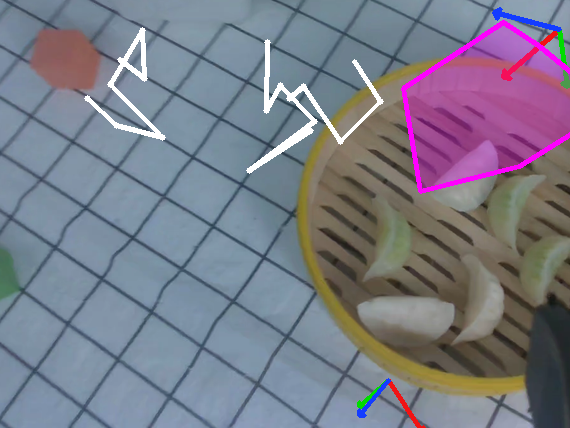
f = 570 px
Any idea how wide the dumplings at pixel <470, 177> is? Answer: 32 millimetres
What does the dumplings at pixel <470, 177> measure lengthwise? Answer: 50 millimetres
